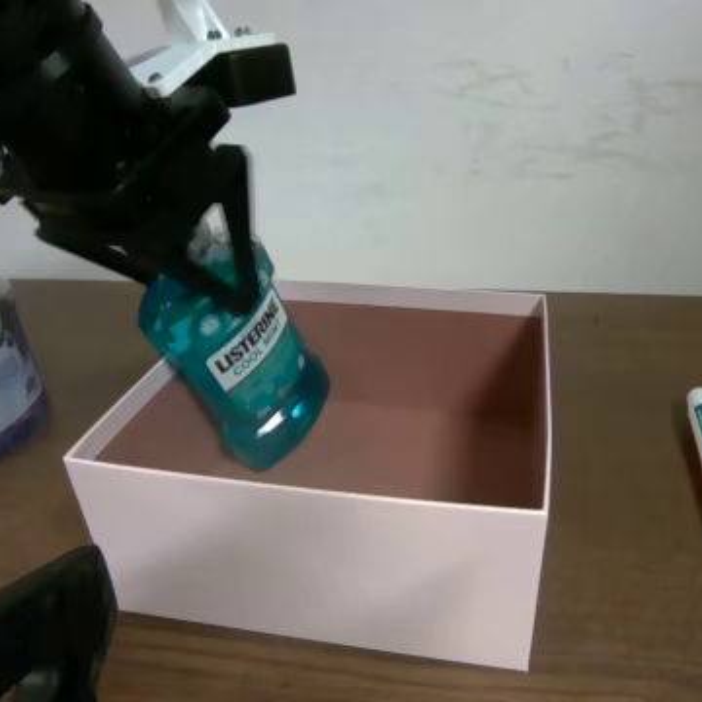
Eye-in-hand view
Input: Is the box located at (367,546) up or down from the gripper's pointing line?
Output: down
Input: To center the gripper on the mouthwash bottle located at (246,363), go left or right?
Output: left
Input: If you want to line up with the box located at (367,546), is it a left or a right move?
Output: left
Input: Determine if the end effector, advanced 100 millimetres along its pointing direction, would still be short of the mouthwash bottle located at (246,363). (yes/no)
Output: yes
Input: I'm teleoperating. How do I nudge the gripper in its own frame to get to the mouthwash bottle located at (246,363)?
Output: left 88 millimetres, down 71 millimetres and forward 221 millimetres
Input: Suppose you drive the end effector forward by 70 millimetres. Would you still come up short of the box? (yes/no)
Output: yes
